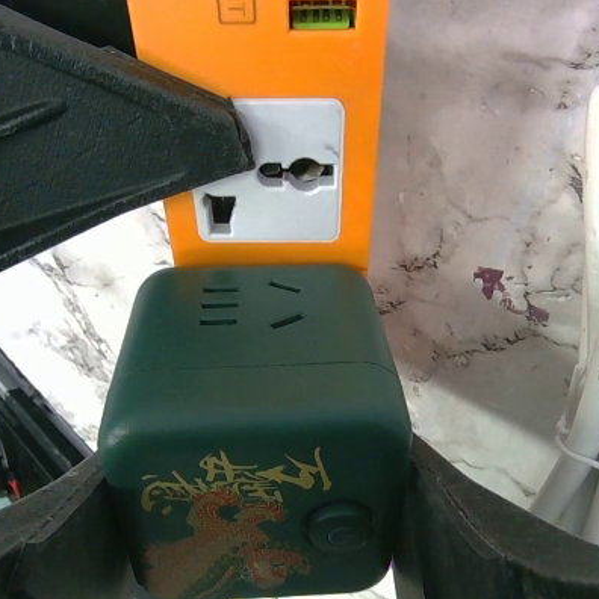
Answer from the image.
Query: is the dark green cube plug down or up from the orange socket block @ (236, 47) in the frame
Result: down
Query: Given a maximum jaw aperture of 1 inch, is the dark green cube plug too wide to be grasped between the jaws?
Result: yes
